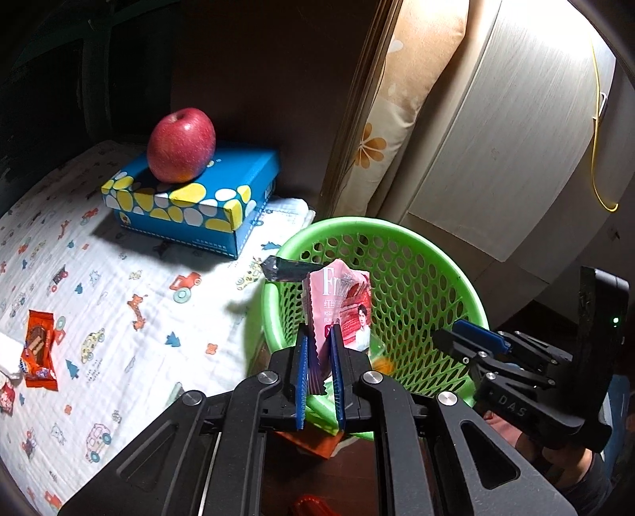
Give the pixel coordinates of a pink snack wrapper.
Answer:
(345, 306)

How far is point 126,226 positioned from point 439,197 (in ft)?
2.17

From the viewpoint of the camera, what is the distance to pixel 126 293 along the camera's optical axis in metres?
0.23

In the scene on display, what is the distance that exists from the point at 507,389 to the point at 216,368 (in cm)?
23.6

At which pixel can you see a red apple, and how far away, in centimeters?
(181, 145), 20.2 centimeters

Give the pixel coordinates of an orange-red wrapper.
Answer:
[38,349]

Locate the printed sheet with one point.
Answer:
(99, 298)

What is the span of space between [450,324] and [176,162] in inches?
15.69

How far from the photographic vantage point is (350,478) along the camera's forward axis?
1.884ft

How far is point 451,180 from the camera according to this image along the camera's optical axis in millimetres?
496

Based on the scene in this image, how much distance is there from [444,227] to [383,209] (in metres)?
0.29

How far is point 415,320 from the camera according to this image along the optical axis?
36.8 cm

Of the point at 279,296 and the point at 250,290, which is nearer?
the point at 279,296

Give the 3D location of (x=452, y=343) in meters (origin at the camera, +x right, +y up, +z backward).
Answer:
(0.107, -0.058, -0.165)

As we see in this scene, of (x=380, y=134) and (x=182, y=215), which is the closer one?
(x=182, y=215)

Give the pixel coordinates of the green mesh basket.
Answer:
(397, 234)

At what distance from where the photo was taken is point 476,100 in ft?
1.10

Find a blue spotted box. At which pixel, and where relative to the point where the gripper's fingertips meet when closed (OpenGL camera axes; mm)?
(191, 199), offset (-133, 110, -97)

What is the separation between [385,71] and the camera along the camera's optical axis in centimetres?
41.7

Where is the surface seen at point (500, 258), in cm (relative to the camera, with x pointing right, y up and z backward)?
(55.6, 3.6, -58.9)

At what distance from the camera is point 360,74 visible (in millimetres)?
231

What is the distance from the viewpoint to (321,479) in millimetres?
561

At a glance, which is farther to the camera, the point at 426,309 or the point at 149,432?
the point at 426,309
